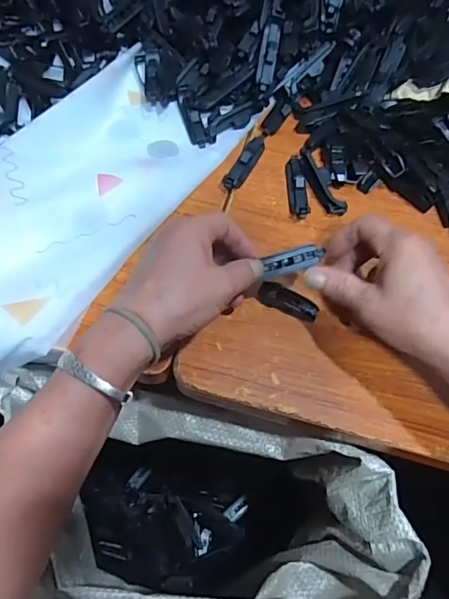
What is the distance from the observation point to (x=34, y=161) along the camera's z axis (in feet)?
1.422

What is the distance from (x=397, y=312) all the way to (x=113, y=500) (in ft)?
1.769

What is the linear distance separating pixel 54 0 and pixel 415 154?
40.5 cm

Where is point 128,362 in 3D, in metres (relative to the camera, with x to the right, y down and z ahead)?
(-0.058, 0.038, 0.289)

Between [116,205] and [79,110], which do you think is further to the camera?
[79,110]

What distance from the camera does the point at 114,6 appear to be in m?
0.525

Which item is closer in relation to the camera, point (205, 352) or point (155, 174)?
point (205, 352)

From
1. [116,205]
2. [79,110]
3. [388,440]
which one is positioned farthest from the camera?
[79,110]

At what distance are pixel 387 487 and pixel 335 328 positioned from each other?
13.4 centimetres

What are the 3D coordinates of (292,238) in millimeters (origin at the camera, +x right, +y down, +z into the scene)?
(63, -57, 445)

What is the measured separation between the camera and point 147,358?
0.296m

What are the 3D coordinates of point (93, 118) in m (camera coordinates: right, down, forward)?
(-0.133, -0.183, 0.482)

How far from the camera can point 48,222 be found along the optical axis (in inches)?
16.70

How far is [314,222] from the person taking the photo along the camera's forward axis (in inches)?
17.94

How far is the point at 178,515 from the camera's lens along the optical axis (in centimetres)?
63.4

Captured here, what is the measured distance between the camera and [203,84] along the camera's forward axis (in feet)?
1.598

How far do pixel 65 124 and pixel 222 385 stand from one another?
0.298 meters

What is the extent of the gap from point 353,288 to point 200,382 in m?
0.140

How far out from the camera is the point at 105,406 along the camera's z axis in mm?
295

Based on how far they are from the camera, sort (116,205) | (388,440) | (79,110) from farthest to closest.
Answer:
(79,110)
(116,205)
(388,440)

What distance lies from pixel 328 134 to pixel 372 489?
1.101 feet

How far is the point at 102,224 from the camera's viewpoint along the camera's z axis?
42.6 cm

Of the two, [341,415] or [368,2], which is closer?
[341,415]
